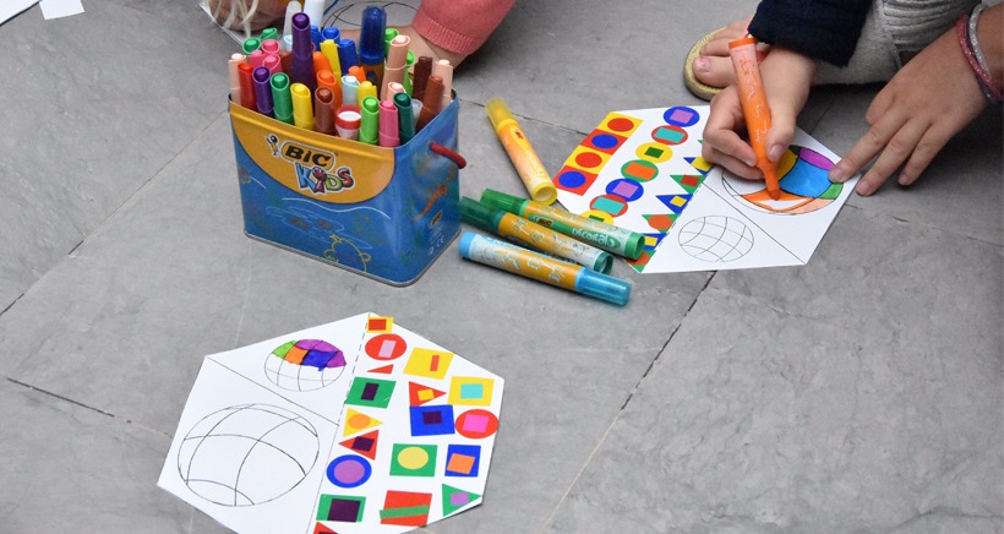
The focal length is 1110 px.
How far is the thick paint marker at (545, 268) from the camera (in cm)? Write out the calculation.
Edges: (458, 242), (630, 295)
Actual span across the line of sight ≈ 17.0 cm
Span in the image = sqrt((630 - 458)^2 + (295 - 242)^2) = 180 px
Distance from the camera = focal length * actual span / span in the image = 1110 * 17.0 / 180 = 104.8 cm
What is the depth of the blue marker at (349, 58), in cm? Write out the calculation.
Edges: (341, 39), (348, 72)
Actual span across the line of sight ≈ 3.1 cm
Span in the image = sqrt((348 - 341)^2 + (72 - 39)^2) = 34 px
Distance from the camera = focal length * actual span / span in the image = 1110 * 3.1 / 34 = 101.2 cm
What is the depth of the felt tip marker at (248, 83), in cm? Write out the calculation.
Edges: (244, 61), (249, 109)
Actual span across the line of sight ≈ 4.3 cm
Span in the image = sqrt((249 - 244)^2 + (109 - 61)^2) = 48 px
Distance from the camera = focal length * actual span / span in the image = 1110 * 4.3 / 48 = 99.4 cm
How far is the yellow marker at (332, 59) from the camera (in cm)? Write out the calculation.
Edges: (331, 39), (337, 78)
Actual span across the line of sight ≈ 3.6 cm
Span in the image = sqrt((337 - 331)^2 + (78 - 39)^2) = 39 px
Distance from the camera = focal length * actual span / span in the image = 1110 * 3.6 / 39 = 102.5 cm
